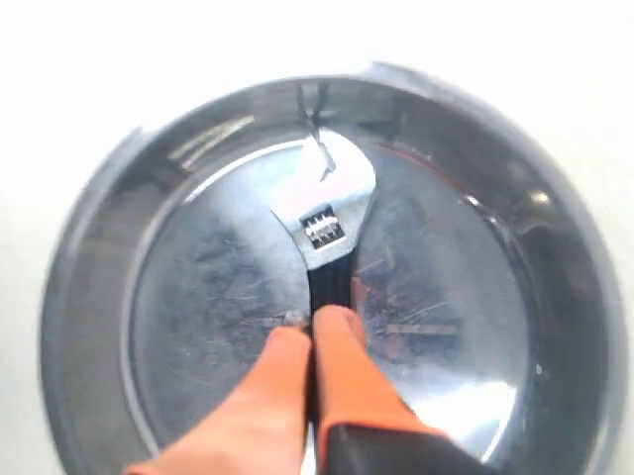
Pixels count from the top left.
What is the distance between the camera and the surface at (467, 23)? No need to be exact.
Maybe 21 centimetres.

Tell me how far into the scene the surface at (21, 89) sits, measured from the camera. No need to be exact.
About 24 centimetres.

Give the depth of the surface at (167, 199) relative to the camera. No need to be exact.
The surface at (167, 199) sits about 22 centimetres away.

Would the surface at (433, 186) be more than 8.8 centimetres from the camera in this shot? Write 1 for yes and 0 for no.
1

